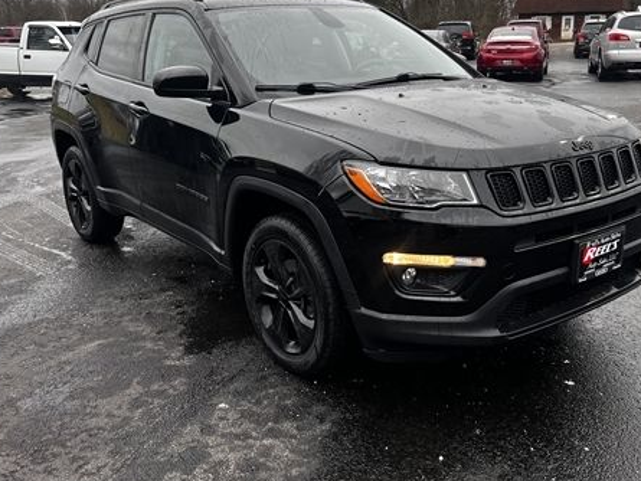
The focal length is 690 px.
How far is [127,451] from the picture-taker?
2.93m

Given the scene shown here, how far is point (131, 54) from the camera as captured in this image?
4737 millimetres

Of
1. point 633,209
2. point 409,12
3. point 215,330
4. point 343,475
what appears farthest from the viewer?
point 409,12

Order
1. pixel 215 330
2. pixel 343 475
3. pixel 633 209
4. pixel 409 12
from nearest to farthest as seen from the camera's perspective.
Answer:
pixel 343 475 < pixel 633 209 < pixel 215 330 < pixel 409 12

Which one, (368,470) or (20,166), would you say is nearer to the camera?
(368,470)

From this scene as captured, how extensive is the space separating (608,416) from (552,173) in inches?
43.9

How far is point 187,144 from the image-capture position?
3.89 metres

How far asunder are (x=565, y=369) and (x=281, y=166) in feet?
5.73

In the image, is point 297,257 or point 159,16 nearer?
point 297,257

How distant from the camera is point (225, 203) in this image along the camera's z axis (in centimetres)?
361

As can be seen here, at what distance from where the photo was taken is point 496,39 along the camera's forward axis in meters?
19.4

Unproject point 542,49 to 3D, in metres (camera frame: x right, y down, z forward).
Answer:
(6.47, -5.57, 19.65)

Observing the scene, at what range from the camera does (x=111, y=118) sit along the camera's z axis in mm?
4818

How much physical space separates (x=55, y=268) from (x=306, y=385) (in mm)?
2809

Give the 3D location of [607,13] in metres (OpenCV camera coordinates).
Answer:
(29.12, -23.06, 68.14)

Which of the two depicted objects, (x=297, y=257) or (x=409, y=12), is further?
(x=409, y=12)

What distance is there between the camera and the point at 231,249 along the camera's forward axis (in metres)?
3.71

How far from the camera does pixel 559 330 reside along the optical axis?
3850mm

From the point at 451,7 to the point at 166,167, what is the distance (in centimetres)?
5748

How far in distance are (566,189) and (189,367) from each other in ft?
6.83

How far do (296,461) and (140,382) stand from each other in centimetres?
108

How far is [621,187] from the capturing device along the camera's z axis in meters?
3.15

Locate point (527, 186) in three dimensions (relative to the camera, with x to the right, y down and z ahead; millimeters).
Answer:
(853, -222, 2792)
